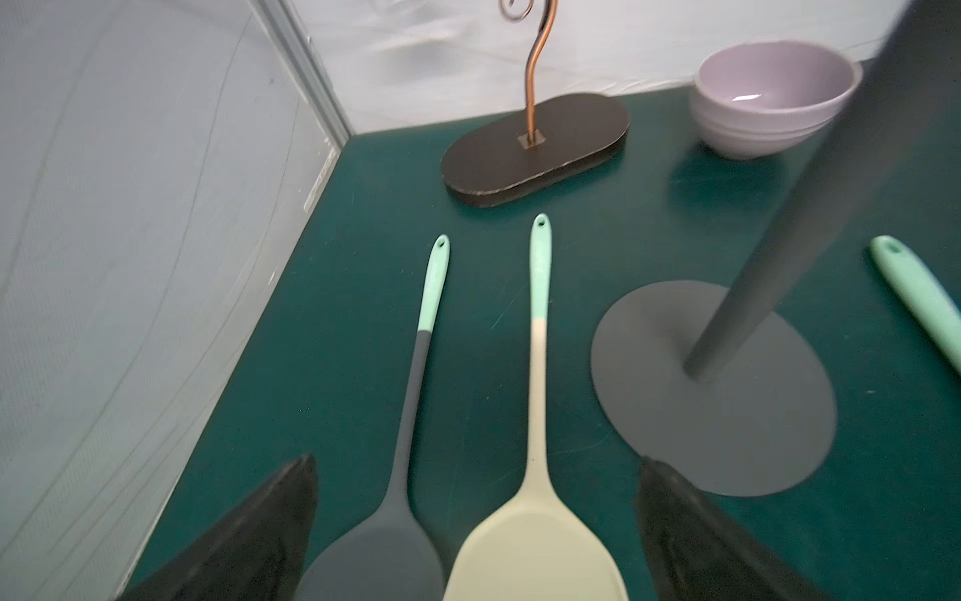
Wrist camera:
end effector to the spatula at (532, 556) axial	4 centimeters
offset from gripper axis to the spatula at (532, 556)	Right 3 centimeters, down 12 centimeters
